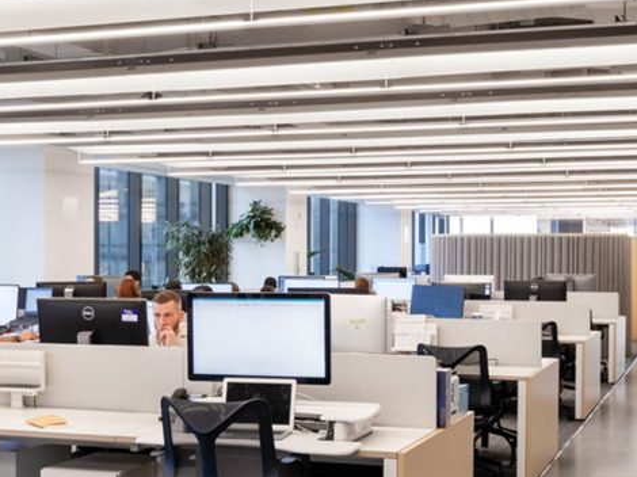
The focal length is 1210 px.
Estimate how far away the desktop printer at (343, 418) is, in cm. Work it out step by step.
Edges: (295, 416), (376, 419)
Physical size ≈ 33.2 cm
Size in the image = √((376 - 295)² + (419 - 416)²) = 81 px
Depth = focal length · physical size / size in the image = 1210 · 33.2 / 81 = 496.0 cm
